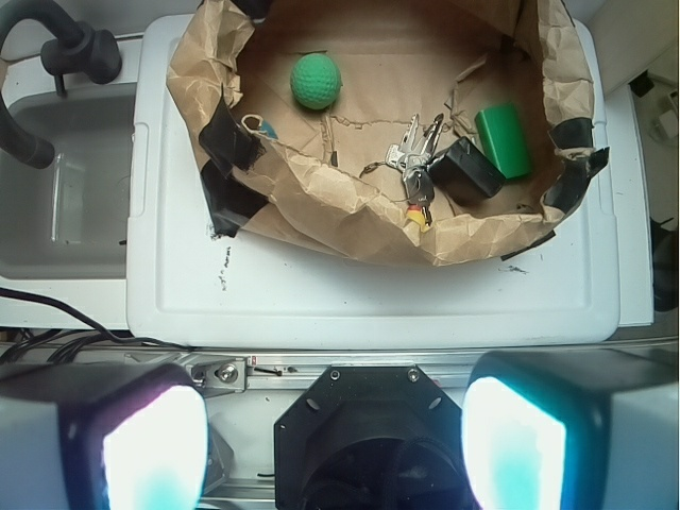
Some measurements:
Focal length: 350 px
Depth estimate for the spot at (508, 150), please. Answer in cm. 26.5 cm
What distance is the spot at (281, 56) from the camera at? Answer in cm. 30.2 cm
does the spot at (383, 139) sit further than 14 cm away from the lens yes
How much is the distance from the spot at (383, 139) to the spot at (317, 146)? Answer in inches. 2.2 in
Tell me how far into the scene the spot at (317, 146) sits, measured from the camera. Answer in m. 0.294 m
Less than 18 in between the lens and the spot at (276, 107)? yes
